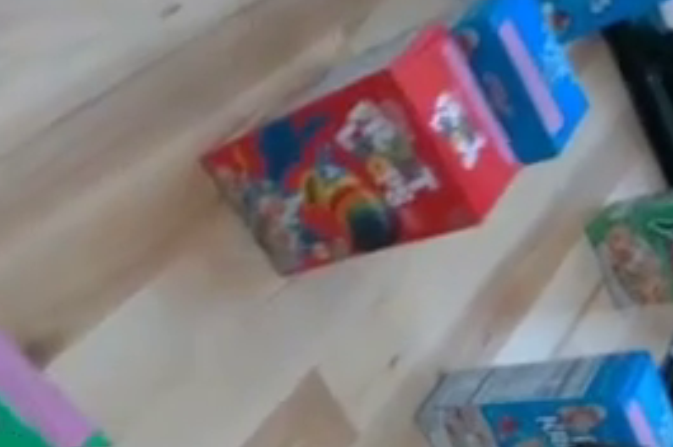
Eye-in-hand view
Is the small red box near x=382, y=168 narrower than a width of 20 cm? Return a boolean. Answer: true
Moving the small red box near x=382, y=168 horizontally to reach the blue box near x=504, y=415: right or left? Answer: right
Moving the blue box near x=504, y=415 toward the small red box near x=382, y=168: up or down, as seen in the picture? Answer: up
